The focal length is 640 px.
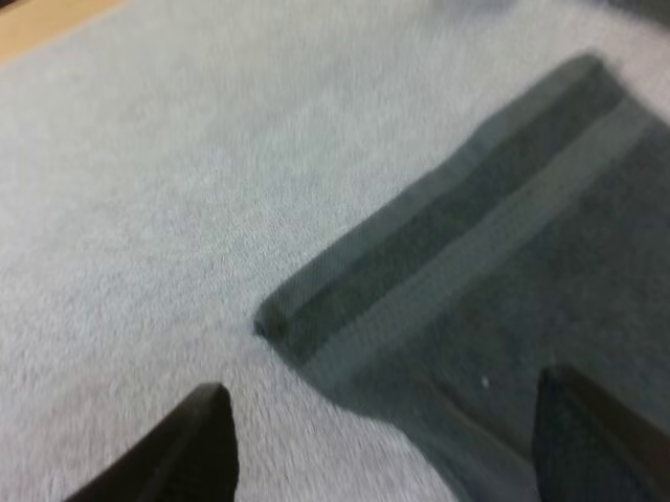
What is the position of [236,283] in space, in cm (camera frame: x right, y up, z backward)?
(-5.2, -1.0, -28.9)

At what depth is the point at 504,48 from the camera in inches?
12.72

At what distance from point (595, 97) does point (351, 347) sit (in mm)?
173

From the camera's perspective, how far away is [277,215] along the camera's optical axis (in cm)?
29.8

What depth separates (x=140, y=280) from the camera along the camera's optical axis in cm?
28.8

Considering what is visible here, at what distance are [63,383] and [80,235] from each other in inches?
2.61

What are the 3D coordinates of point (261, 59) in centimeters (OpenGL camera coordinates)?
(-4.4, 10.1, -31.8)

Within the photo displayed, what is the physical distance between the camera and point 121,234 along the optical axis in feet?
0.964

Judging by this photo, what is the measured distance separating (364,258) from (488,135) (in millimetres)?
87

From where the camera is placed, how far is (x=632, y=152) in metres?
0.310

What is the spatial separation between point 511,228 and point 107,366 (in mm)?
191

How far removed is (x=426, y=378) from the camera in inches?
10.91

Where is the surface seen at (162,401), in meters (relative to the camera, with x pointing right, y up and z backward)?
(-0.080, -0.060, -0.275)

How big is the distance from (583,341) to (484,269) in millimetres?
53

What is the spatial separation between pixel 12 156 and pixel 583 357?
0.909 ft

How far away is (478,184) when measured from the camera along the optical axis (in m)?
0.304

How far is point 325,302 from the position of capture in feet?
0.940

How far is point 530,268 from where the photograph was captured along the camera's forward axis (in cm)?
29.2
